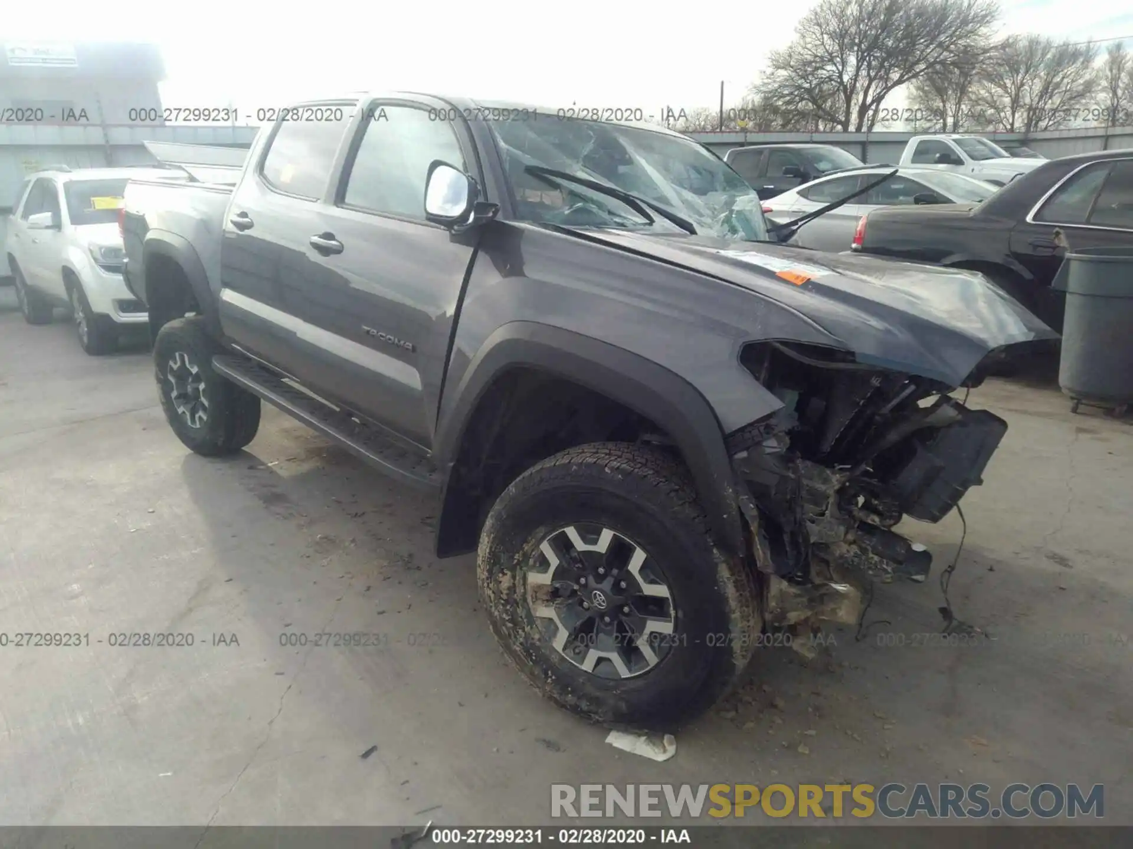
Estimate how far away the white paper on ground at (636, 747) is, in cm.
251.4
